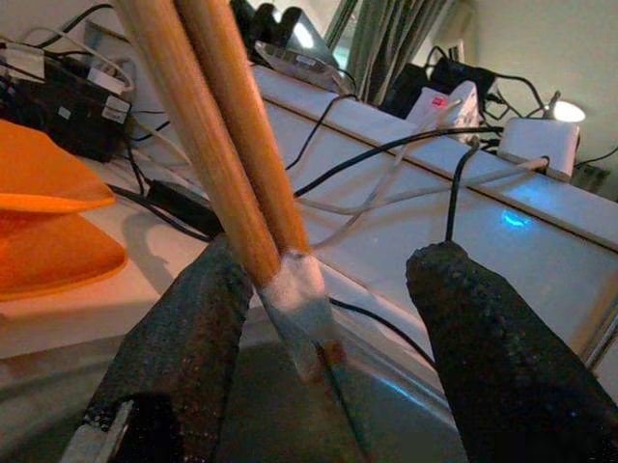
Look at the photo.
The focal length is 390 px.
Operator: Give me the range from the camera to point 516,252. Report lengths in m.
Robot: It's about 0.396 m away.
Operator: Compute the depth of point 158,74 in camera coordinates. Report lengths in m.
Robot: That's 0.063 m.
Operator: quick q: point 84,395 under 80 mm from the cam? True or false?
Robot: False
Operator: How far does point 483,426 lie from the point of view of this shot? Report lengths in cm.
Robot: Looks like 6.9 cm.
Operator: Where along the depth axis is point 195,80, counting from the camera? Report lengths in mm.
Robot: 64 mm or so.
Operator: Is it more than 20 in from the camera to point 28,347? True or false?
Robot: False
